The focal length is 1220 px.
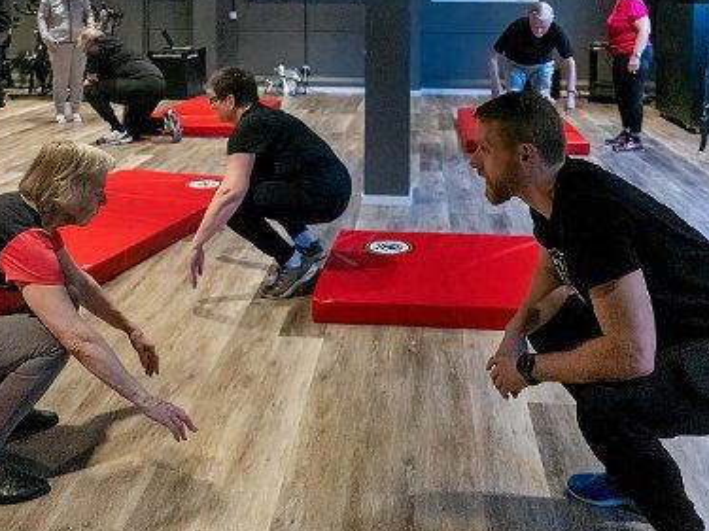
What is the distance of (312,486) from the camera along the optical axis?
2.98 meters

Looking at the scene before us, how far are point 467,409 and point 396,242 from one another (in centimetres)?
167

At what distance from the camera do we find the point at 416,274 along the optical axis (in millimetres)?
4679

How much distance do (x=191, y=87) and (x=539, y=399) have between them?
9745 millimetres

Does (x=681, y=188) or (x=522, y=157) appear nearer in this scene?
(x=522, y=157)

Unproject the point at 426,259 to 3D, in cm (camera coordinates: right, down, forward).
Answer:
(29, -2, 490)

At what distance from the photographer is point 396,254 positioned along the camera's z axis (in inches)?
196

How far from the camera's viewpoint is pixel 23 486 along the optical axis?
2.84 metres

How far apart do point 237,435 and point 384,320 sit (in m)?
1.16

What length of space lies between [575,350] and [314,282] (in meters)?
2.68

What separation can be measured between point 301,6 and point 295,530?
12.0 metres

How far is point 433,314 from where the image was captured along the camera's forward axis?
14.2ft

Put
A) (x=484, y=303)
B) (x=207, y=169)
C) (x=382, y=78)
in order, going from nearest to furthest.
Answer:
(x=484, y=303)
(x=382, y=78)
(x=207, y=169)

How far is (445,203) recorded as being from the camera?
6855 mm

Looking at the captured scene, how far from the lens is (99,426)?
3338mm

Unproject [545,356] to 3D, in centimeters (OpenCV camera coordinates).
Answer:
(36, 17, 234)

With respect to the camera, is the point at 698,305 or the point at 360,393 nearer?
the point at 698,305

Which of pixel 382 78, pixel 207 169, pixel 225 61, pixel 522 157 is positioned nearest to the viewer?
pixel 522 157

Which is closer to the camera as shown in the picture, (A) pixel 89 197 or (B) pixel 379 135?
(A) pixel 89 197

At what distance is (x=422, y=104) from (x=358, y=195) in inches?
227

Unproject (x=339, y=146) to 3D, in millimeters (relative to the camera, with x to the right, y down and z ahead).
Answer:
(-115, -901, 9222)

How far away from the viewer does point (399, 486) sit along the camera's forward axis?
299cm

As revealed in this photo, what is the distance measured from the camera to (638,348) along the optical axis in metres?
2.20
